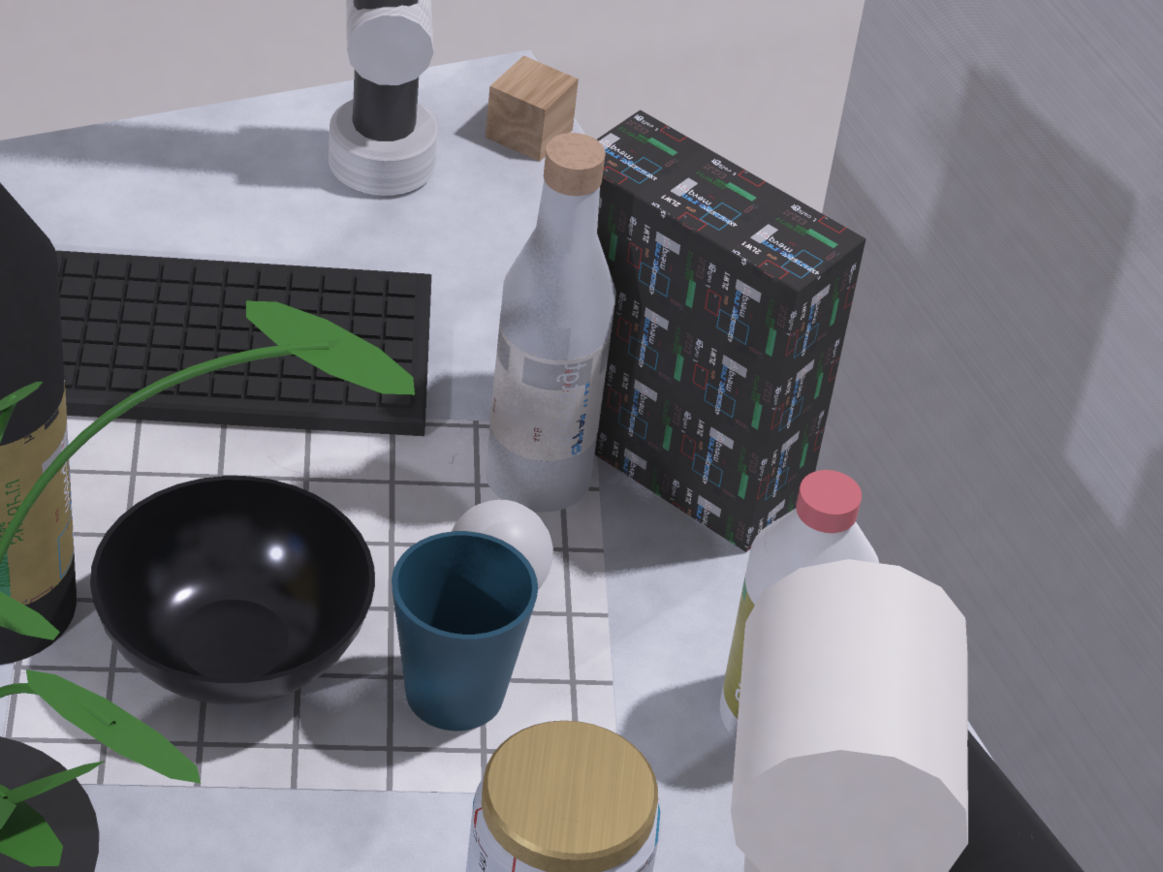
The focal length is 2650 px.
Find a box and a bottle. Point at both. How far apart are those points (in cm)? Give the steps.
Box: pixel (716, 328), depth ≈ 139.2 cm
Bottle: pixel (553, 340), depth ≈ 138.8 cm
Gap in the image plane ≈ 8.6 cm
Depth gap = 139.2 − 138.8 = 0.4 cm
Straight-line distance = √(gap in the image plane² + depth gap²) = √(8.6² + 0.4²) = 8.6 cm
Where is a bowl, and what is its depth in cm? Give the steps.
Location: (233, 587)
Edge pixels: (91, 590), (373, 590)
Apparent span = 373 − 91 = 282 px
Physical span ≈ 14.2 cm
Depth = focal length × physical span ÷ apparent span = 2650 × 14.2 ÷ 282 = 133.4 cm
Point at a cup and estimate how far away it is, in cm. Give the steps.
Location: (462, 603)
Edge pixels: (421, 719), (481, 533)
Apparent span = √((481 − 421)² + (719 − 533)²) = 195 px
Physical span ≈ 10.1 cm
Depth = focal length × physical span ÷ apparent span = 2650 × 10.1 ÷ 195 = 137.3 cm
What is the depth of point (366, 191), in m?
1.658
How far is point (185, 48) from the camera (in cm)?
281.8
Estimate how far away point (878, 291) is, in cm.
197.6
